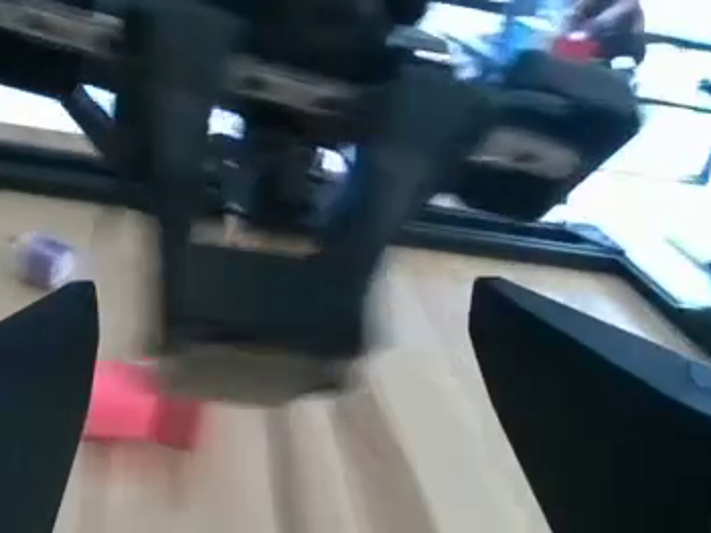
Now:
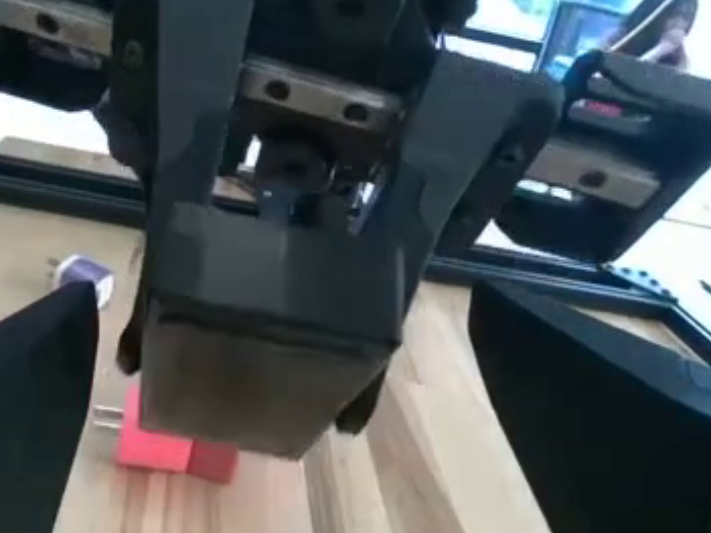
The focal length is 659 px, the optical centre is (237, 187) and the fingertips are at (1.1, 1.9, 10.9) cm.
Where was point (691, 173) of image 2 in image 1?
[603, 152]
